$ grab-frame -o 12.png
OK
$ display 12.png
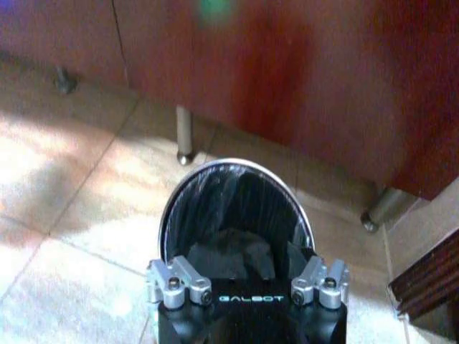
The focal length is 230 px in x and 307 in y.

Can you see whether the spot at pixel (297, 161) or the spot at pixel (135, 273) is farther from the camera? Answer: My answer is the spot at pixel (297, 161).
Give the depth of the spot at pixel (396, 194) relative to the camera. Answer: 63.1cm.
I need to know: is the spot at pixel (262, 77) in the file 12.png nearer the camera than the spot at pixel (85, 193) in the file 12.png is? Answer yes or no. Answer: yes
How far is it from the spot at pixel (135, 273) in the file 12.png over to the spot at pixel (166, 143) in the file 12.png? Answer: It's about 33.8cm.
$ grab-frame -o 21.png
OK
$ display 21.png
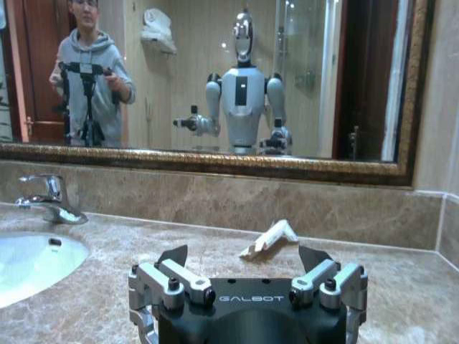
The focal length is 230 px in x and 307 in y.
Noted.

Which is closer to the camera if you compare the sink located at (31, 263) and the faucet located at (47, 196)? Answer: The sink sits closer.
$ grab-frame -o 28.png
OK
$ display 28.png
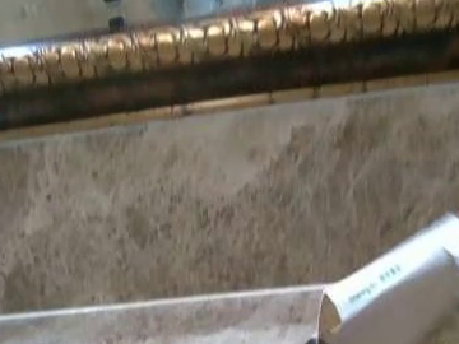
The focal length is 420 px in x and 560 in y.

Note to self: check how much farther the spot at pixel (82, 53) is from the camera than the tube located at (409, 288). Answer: by 10.0cm
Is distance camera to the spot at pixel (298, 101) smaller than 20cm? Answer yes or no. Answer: no
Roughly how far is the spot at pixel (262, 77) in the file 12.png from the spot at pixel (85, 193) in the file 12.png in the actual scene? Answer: Approximately 53.2cm.
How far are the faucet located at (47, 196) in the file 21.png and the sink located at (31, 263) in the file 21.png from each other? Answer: About 19.8cm, straight-line.
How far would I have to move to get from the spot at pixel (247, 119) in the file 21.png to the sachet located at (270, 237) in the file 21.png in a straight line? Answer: I get 91.1cm.
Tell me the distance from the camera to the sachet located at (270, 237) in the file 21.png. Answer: I'd say 58.3cm.
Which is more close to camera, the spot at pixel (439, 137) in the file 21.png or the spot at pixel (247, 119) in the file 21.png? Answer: the spot at pixel (439, 137) in the file 21.png
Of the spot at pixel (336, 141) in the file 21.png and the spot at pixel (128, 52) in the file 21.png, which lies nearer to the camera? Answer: The spot at pixel (336, 141) in the file 21.png.
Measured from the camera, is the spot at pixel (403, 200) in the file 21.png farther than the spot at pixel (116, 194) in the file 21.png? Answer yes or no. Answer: no
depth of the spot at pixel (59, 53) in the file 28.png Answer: Roughly 35.5cm from the viewpoint.
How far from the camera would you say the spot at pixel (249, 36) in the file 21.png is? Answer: Depth: 133.4cm.
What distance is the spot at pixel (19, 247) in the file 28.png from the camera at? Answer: Somewhere near 40.5cm.
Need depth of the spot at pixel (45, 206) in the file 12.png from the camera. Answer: Close to 61.2cm.
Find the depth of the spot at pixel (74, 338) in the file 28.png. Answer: Close to 36.3cm.
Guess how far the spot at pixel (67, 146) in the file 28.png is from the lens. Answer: The camera is 38.0cm from the spot at pixel (67, 146) in the file 28.png.
